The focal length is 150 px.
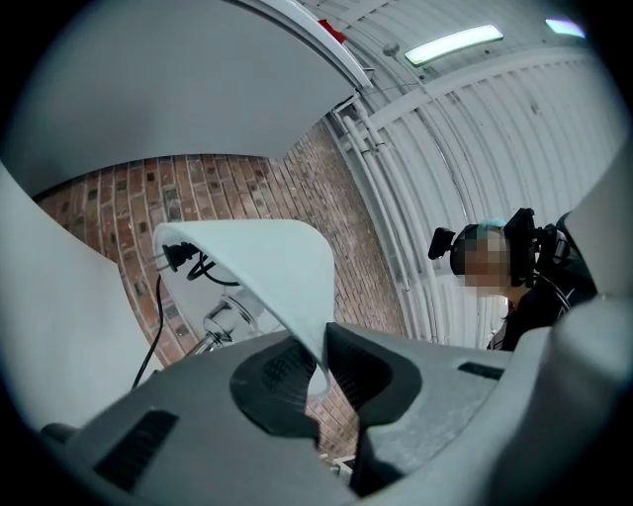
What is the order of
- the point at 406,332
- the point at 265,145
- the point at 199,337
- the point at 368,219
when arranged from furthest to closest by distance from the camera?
the point at 406,332, the point at 368,219, the point at 265,145, the point at 199,337

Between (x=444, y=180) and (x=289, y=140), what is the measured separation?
167.7 centimetres

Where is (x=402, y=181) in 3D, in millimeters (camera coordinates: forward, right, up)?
(1243, 797, 675)

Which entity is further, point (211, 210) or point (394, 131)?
point (394, 131)

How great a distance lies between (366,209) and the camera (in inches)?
61.27

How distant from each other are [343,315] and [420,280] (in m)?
1.244

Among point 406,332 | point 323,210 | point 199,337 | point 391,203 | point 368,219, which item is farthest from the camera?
point 406,332

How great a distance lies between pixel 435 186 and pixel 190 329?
7.225 feet

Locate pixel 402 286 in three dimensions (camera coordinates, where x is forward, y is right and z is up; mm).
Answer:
(1625, 995, -409)

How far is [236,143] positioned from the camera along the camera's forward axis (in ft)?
1.573

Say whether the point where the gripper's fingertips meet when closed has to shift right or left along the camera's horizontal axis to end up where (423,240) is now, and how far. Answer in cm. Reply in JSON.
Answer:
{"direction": "right", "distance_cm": 102.3}

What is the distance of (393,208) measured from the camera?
4.450 feet

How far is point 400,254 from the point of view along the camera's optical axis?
1.464 m

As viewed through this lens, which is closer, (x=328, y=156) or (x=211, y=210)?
(x=211, y=210)

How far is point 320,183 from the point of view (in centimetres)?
105.2

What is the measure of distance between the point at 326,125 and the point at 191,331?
220.2 cm

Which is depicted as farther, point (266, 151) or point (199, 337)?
point (266, 151)

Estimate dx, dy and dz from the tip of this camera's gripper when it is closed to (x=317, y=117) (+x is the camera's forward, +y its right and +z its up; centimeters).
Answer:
(38.6, -1.0, 61.3)

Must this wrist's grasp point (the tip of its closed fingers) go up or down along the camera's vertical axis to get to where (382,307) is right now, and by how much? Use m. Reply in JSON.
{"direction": "down", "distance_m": 0.465}

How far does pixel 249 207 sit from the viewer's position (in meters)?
0.613

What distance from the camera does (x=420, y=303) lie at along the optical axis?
1444mm

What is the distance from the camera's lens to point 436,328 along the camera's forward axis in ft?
4.618

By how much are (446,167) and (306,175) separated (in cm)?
154.5

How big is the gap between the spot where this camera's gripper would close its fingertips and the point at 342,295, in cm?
84.7

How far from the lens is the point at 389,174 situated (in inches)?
59.55

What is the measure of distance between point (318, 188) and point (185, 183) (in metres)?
0.803

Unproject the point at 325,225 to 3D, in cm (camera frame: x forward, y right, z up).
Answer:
(96.0, 4.9, 17.0)
